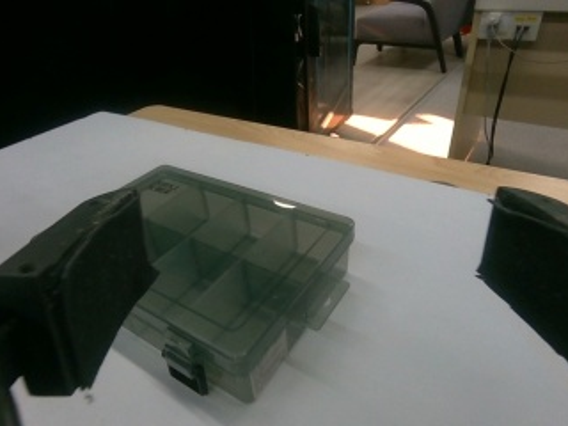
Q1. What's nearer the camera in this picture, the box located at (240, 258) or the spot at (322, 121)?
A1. It looks like the box located at (240, 258) is nearer.

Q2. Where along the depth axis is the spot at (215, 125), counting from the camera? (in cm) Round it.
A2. Roughly 62 centimetres.

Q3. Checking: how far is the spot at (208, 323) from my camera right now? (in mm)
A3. I'd estimate 205 millimetres.

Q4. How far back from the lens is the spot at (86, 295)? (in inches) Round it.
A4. Maybe 3 inches.

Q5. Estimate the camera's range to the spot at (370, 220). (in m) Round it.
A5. The camera is 0.35 metres from the spot at (370, 220).

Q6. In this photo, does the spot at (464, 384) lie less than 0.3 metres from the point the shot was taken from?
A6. yep

